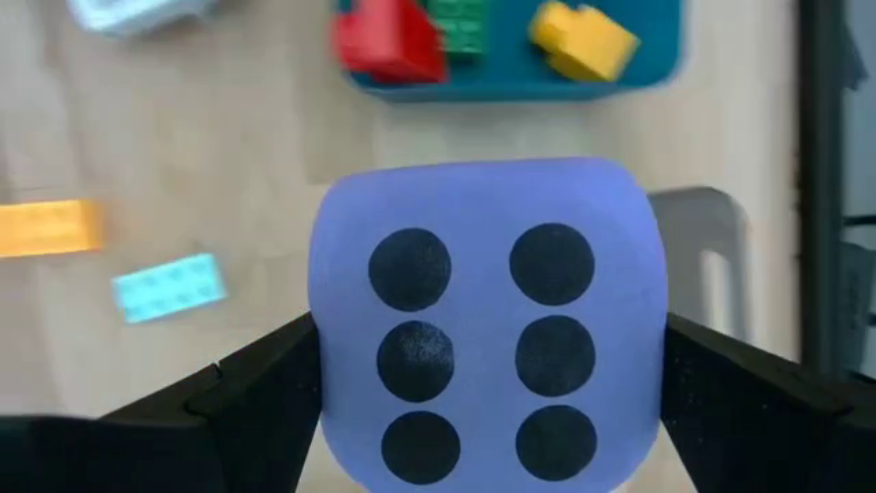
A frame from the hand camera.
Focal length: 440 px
One statement says the light blue brick at (169, 288) is right of the image centre; another says it is left. Which should be rejected, the second or the first?
Answer:
the first
If the purple die at (487, 280) were pulled directly toward the light blue brick at (169, 288), would it move to the right or left in the image?
Answer:
left
If a tool sweeps the yellow brick at (47, 228) rightward in the camera image, does the yellow brick at (47, 228) get closer to the purple die at (487, 280)?
Answer:
yes
If this photo were converted to a disparity image with closer points shown lighter, which would be darker, the purple die at (487, 280) or the yellow brick at (47, 228)?
Answer:
the yellow brick
